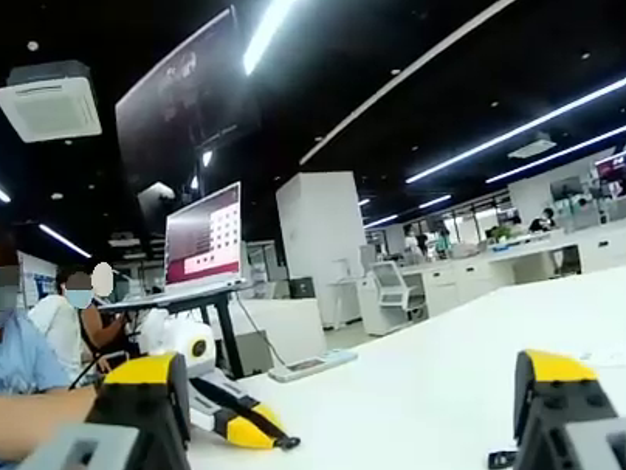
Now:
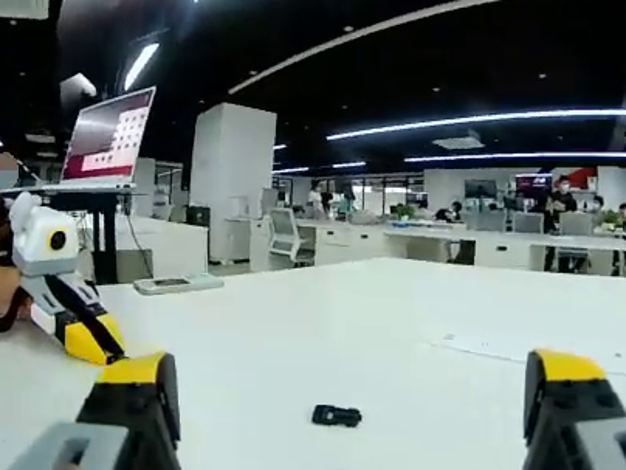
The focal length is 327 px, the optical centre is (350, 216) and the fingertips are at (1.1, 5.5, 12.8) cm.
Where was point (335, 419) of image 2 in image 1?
[507, 462]
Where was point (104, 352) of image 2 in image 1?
[271, 438]
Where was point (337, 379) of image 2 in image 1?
[490, 423]
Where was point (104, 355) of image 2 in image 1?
[271, 441]
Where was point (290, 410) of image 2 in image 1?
[462, 463]
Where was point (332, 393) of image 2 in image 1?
[495, 438]
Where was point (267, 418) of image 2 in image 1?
out of view
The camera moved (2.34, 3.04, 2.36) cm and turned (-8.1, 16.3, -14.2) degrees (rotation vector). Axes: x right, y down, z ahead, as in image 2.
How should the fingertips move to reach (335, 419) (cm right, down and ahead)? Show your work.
In image 1: (507, 462)
Lens distortion: too large to triangulate
Estimated depth ≈ 18.8 cm
Right of the camera ≈ -1.0 cm
Down from the camera ≈ 13.6 cm
From the fingertips = (right, down, depth) − fingertips = (-1.0, 13.6, 18.8) − (1.1, 5.5, 12.8) = (-2.1, 8.1, 6.0) cm
Between the fingers? no
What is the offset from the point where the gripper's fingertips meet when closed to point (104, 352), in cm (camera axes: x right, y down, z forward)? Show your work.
In image 1: (271, 438)
Lens distortion: too large to triangulate
Estimated depth ≈ 21.4 cm
Right of the camera ≈ -22.2 cm
Down from the camera ≈ 12.3 cm
From the fingertips = (right, down, depth) − fingertips = (-22.2, 12.3, 21.4) − (1.1, 5.5, 12.8) = (-23.3, 6.8, 8.6) cm
Between the fingers? no
